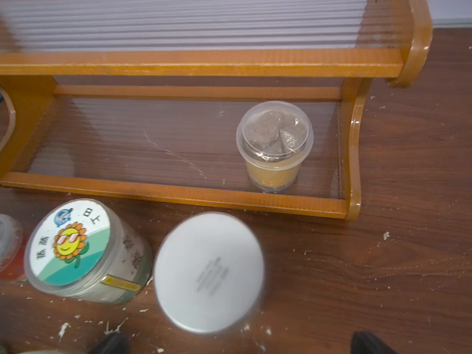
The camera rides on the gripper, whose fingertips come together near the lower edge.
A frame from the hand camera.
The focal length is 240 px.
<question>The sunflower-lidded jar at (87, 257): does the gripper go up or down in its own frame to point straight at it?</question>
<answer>down</answer>
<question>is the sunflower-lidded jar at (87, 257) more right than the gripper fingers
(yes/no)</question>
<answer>no</answer>
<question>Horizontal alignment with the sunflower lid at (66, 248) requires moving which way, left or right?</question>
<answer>left</answer>
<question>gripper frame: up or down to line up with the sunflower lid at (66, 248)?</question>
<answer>down</answer>
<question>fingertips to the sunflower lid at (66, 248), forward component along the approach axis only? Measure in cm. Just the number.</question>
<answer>12</answer>
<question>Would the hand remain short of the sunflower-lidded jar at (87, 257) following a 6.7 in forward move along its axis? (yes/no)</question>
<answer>no</answer>
